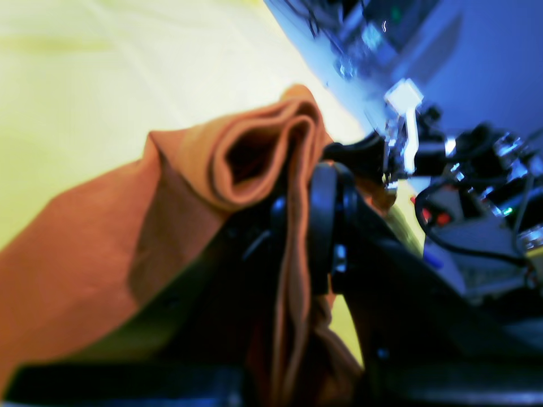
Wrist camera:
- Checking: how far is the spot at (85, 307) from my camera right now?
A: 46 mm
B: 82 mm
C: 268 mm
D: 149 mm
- D
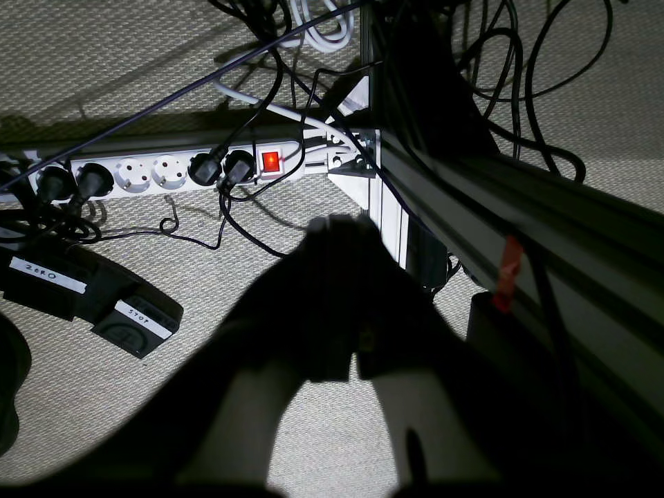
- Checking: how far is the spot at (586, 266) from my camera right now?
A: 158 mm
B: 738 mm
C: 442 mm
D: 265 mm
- A
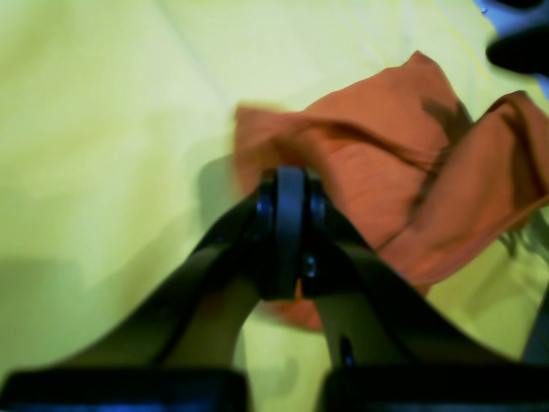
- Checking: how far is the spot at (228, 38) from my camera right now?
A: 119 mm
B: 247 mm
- B
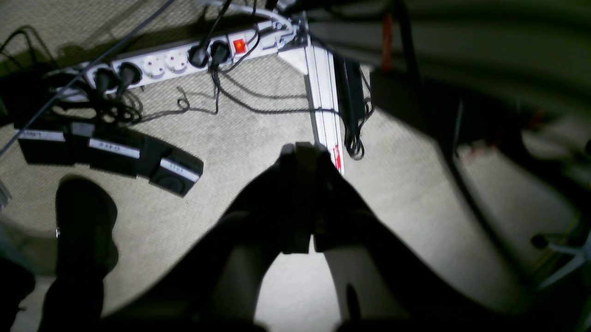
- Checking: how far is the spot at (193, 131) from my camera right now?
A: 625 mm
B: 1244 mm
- A
